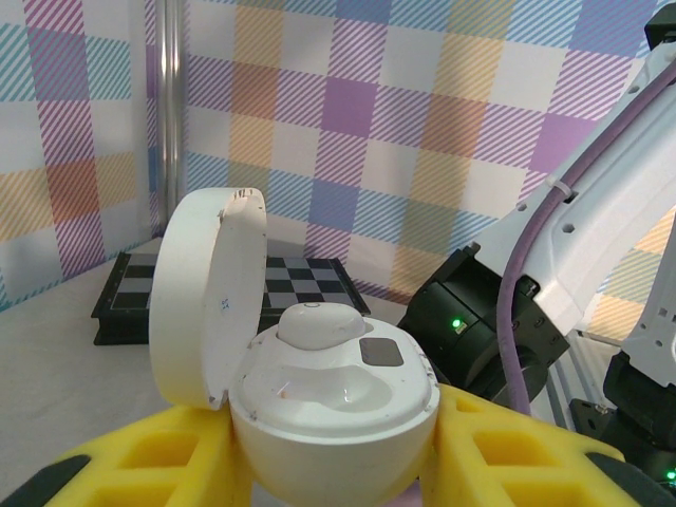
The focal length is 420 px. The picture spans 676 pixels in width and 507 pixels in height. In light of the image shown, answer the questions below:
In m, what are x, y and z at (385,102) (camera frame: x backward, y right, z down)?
(-0.685, 0.088, -0.252)

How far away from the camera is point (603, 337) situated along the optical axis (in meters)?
0.702

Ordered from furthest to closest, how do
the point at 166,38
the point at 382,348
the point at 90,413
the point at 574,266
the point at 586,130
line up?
the point at 166,38, the point at 586,130, the point at 90,413, the point at 574,266, the point at 382,348

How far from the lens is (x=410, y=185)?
2.359ft

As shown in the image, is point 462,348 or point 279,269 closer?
point 462,348

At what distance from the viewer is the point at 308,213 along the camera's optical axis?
0.791 m

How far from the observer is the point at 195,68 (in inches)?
29.63

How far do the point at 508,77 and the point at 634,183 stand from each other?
18.92 inches

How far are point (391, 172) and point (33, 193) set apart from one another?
1.780 ft

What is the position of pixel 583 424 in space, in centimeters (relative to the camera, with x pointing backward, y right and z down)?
(-49.1, 30.1, 20.2)

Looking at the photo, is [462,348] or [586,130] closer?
[462,348]

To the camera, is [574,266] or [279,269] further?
[279,269]

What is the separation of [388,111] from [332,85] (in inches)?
4.14

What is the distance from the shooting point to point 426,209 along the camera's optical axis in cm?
72.5

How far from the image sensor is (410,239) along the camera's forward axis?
29.58 inches

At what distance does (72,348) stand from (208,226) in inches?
21.17

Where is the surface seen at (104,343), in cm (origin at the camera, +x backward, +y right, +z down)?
(-50.6, -28.0, 10.9)

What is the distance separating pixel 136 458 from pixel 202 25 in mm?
814

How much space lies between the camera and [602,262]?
0.228 metres

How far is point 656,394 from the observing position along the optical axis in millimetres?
366

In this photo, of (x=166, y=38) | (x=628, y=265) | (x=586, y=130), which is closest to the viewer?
(x=586, y=130)

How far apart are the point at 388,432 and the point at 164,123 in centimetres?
83.1

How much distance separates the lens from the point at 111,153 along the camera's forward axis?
2.261 feet
